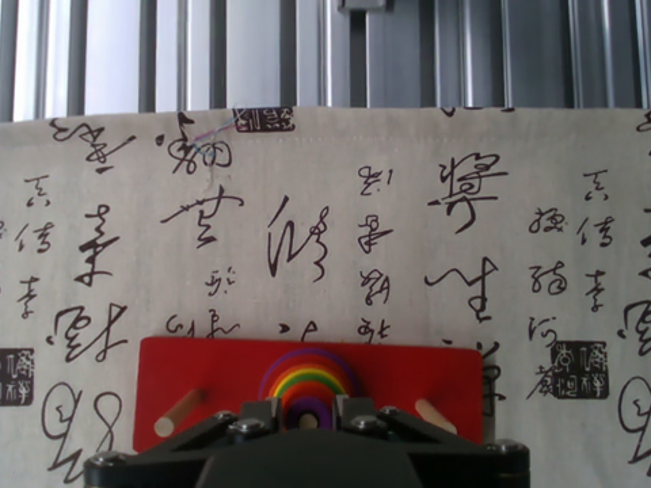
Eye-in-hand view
Depth reading at pixel [50, 109]? Use inches.
13.4
How far off is pixel [3, 222] from whoever took this picture? Use inches.
13.1
If I'm looking through this camera, how far away is pixel [410, 100]? Use inches.
13.5
Compute the depth of pixel [307, 198] in camera coordinates. Use inches.
13.2
Work out how far pixel [216, 38] is from the camera's viewpoint. Use inches.
13.6
How much distance separates the camera from pixel [65, 380]? Use inches.
12.8
Distance of pixel [422, 408] from the lens? Use inches.
11.9
Judging from the image, how far is pixel [50, 109] from pixel [422, 408]? Use inches.
10.1
